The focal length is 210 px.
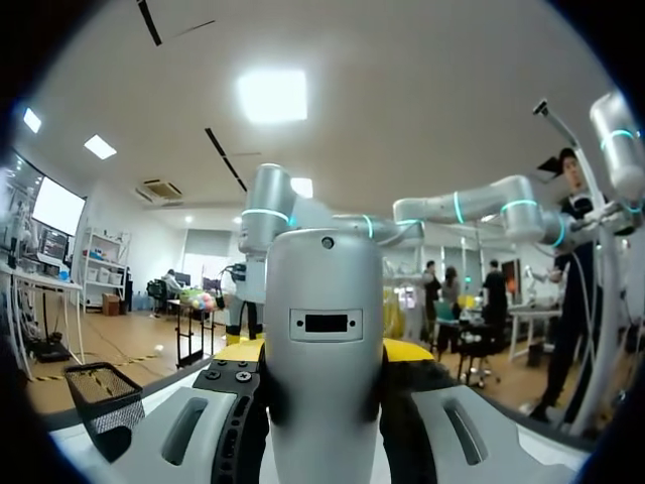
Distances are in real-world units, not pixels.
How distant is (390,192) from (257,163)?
2098mm

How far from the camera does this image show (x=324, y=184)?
320.8cm

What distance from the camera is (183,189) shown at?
3.212 metres

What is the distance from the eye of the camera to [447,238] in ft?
14.739

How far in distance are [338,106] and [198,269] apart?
4.962 m

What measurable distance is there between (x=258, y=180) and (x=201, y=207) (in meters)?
4.341

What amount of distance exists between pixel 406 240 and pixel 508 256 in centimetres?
509.9

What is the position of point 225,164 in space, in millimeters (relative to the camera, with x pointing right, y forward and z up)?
(-1458, 2630, 1210)

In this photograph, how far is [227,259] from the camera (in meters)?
4.888

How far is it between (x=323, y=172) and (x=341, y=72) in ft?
5.401

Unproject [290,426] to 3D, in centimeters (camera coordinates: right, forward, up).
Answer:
(-1.5, 6.5, -7.3)

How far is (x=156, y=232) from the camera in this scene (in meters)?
4.019

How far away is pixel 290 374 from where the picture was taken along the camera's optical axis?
2.71 inches

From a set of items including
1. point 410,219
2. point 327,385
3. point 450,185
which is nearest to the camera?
point 327,385

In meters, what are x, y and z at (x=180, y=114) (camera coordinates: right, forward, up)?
(-1.584, 1.547, 1.462)

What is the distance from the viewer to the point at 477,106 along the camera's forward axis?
4.335ft

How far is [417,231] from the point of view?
2.142 feet

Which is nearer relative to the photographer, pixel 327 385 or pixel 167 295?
pixel 327 385

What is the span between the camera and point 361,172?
111.72 inches

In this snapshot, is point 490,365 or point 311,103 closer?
point 311,103

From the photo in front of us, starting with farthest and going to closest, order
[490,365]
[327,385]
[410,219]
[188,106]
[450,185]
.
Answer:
[450,185] > [490,365] > [188,106] > [410,219] > [327,385]

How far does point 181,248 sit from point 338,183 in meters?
4.691

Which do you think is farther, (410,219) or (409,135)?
(409,135)
